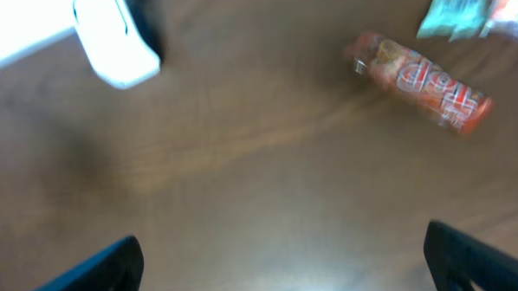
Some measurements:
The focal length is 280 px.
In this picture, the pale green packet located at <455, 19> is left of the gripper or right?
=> right
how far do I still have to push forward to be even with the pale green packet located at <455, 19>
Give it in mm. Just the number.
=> 292
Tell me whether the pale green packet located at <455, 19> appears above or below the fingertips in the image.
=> above
